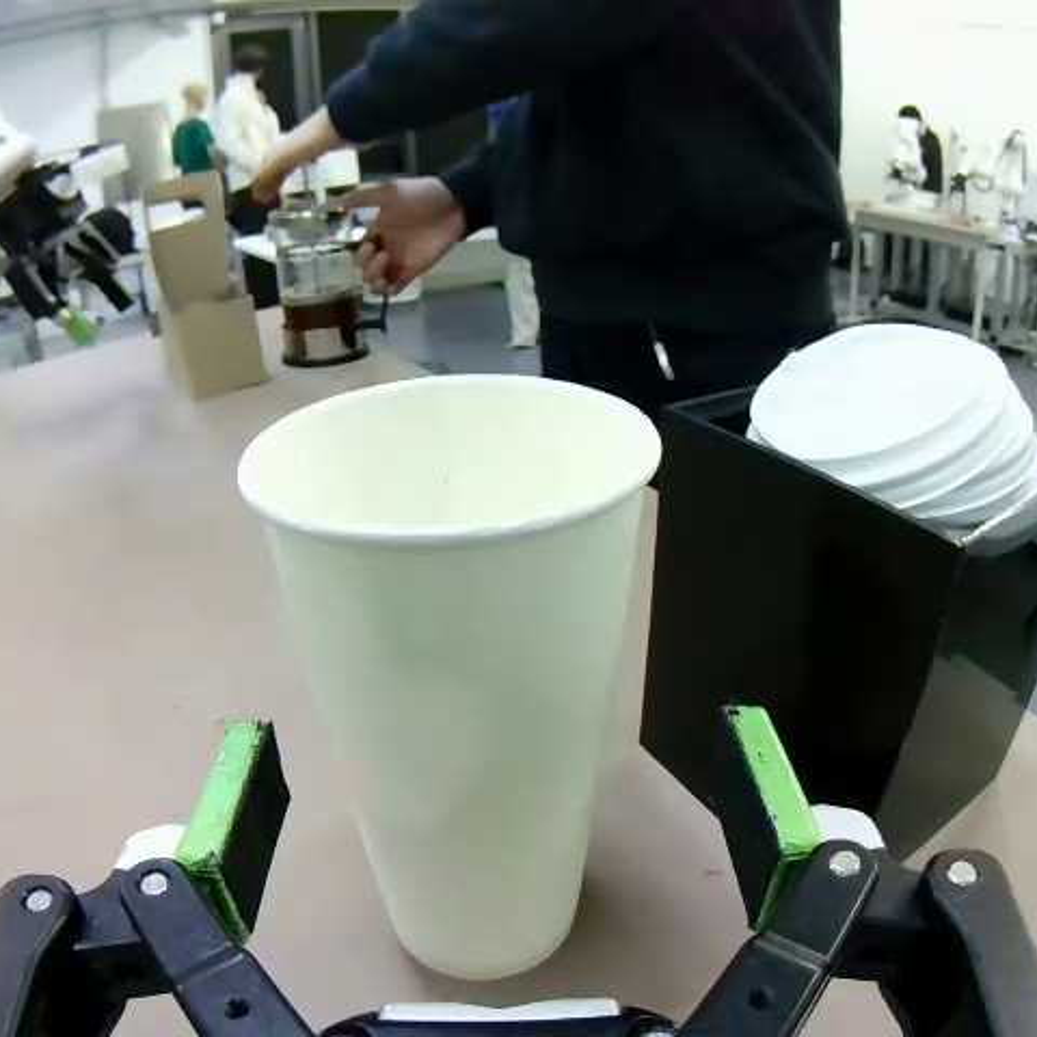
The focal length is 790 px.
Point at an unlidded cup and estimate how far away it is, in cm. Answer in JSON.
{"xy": [448, 647], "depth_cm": 14.1}
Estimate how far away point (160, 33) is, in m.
5.152
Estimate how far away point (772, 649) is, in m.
0.220
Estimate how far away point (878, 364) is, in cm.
21.7
